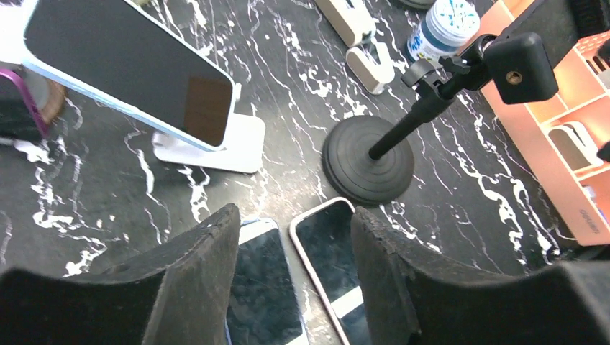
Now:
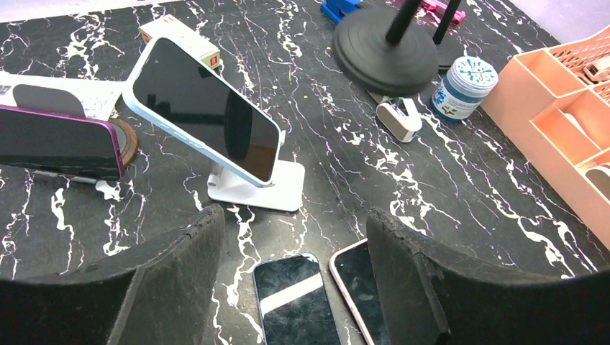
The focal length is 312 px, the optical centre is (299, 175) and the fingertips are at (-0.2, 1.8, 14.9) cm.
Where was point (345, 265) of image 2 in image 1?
[306, 230]
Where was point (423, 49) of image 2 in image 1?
out of view
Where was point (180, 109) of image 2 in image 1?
[100, 62]
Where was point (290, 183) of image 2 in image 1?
[248, 143]
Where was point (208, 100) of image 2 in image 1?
[137, 50]
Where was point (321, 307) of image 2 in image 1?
[281, 274]
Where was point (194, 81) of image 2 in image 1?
[116, 24]
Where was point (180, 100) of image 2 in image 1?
[98, 51]
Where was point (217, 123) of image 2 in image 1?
[152, 80]
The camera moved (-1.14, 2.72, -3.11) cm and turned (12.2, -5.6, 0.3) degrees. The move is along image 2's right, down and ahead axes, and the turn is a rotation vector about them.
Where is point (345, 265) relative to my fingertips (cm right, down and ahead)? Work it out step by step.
Same point in image 1: (306, 230)
Lens distortion: small
Corrected for the turn = (306, 230) rotated by (-12.2, 5.6, -0.3) degrees = (339, 303)
Disparity in y = 303 - 265 = 38 px
Pixels from centre = 303 - 175 = 128 px
Depth = (focal length * move down - pixels from centre * move ahead) / disparity = (312 * 2.72 - 128 * (-3.11)) / 38 = (848.64 - (-398.08)) / 38 = 1246.72 / 38 = 32.8 cm
Right of the camera = (x - centre x) * depth / focal length = (345 - 299) * 32.8 / 312 = 4.8 cm
Down from the camera = (y - centre y) * depth / focal length = (265 - 175) * 32.8 / 312 = 9.5 cm
From the fingertips = (right, down, depth) - fingertips = (4.8, 9.5, 32.8) - (-0.2, 1.8, 14.9) = (5.0, 7.7, 17.9) cm
Would closing now pinch that exact spot? no
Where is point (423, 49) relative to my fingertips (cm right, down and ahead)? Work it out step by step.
Same point in image 1: out of view, so can't triangulate
Estimated depth ≈ 32.0 cm
Right of the camera = (x - centre x) * depth / focal length = (423 - 299) * 32.0 / 312 = 12.7 cm
Down from the camera = (y - centre y) * depth / focal length = (49 - 175) * 32.0 / 312 = -12.9 cm
From the fingertips = (right, down, depth) - fingertips = (12.7, -12.9, 32.0) - (-0.2, 1.8, 14.9) = (12.9, -14.7, 17.1) cm
Would closing now pinch that exact spot? no
